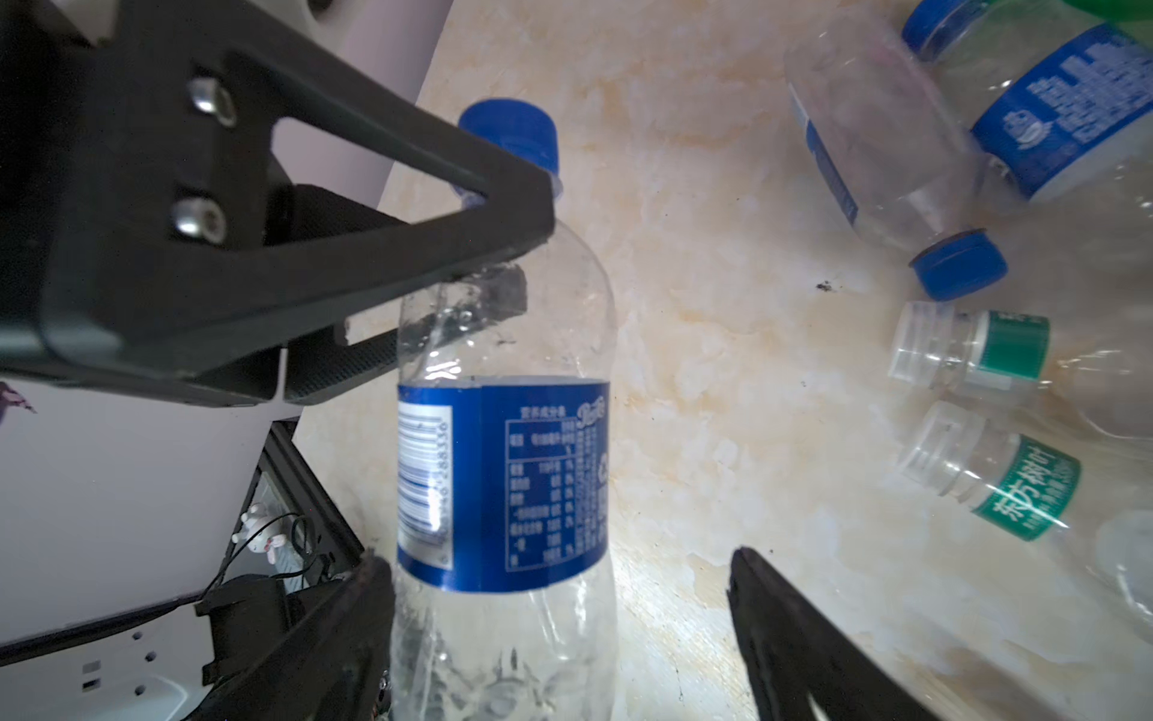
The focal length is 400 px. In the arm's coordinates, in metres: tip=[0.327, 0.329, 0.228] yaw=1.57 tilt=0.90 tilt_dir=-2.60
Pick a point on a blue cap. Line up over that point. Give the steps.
Blue cap: at (958, 266)
Going straight down, the gripper lands at: (555, 572)
Gap right in the picture ≈ 0.125 m
Gap up in the picture ≈ 0.106 m
Picture right, in the arm's axes = (cos(yaw), sin(yaw)) = (cos(1.57), sin(1.57)) = (0.001, 1.000)
Picture up, in the arm's axes = (-sin(yaw), cos(yaw)) = (-1.000, 0.001)
Move = gap right × picture right + gap up × picture up = 0.125 × (0.001, 1.000) + 0.106 × (-1.000, 0.001) = (-0.106, 0.125) m
Goal = tip + move = (0.327, 0.329) + (-0.106, 0.125) = (0.221, 0.454) m
Distance to move = √((-0.106)² + 0.125²) = 0.164 m
Lined up before the move (within 0.02 m)? 0.164 ≥ 0.02, so no
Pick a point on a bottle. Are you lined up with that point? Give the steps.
Bottle: at (902, 163)
Going straight down, the gripper lands at: (555, 572)
Gap right in the picture ≈ 0.111 m
Gap up in the picture ≈ 0.159 m
Picture right, in the arm's axes = (cos(yaw), sin(yaw)) = (cos(1.57), sin(1.57)) = (0.001, 1.000)
Picture up, in the arm's axes = (-sin(yaw), cos(yaw)) = (-1.000, 0.001)
Move = gap right × picture right + gap up × picture up = 0.111 × (0.001, 1.000) + 0.159 × (-1.000, 0.001) = (-0.159, 0.111) m
Goal = tip + move = (0.327, 0.329) + (-0.159, 0.111) = (0.168, 0.440) m
Distance to move = √((-0.159)² + 0.111²) = 0.194 m
Lined up (within 0.02 m)? 0.194 ≥ 0.02, so no
